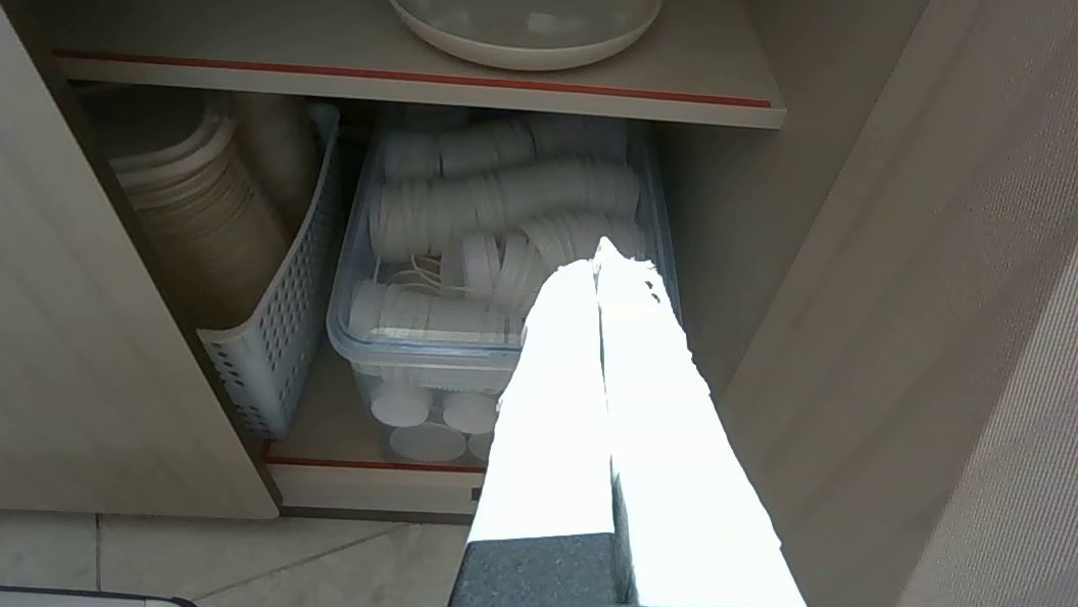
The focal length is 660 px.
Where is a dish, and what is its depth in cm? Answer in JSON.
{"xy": [520, 5], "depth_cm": 51.9}
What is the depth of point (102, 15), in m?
0.45
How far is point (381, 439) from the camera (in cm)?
70.8
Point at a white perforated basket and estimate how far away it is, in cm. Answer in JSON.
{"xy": [260, 353], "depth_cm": 60.8}
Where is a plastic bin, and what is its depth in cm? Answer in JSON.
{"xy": [442, 375], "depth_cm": 58.5}
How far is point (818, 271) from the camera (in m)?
0.39
